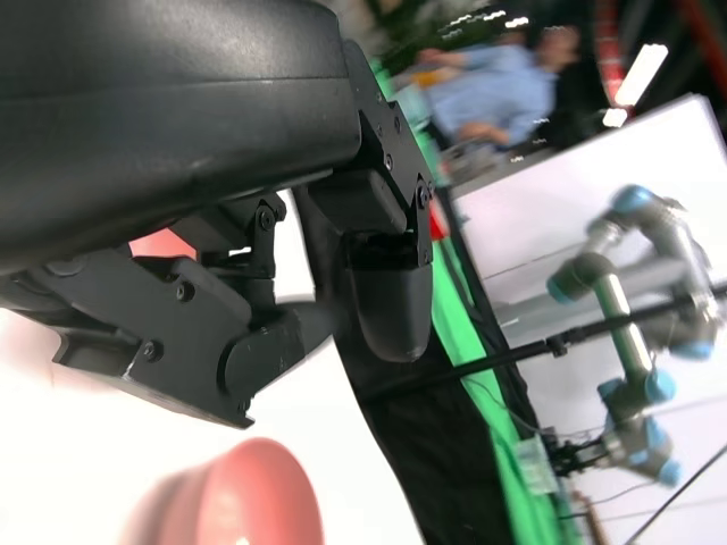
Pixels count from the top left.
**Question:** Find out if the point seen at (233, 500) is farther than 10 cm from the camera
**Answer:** yes

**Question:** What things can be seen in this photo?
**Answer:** Black gripper, pink container, robot arm, seated person, green strip

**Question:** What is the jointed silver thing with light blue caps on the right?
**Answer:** A robot arm

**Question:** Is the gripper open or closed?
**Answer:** Open

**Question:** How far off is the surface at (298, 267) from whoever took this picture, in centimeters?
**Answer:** 58.4

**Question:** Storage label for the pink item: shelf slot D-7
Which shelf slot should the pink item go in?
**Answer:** The pink item should go in shelf slot D-7.

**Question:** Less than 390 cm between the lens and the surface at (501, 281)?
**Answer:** yes

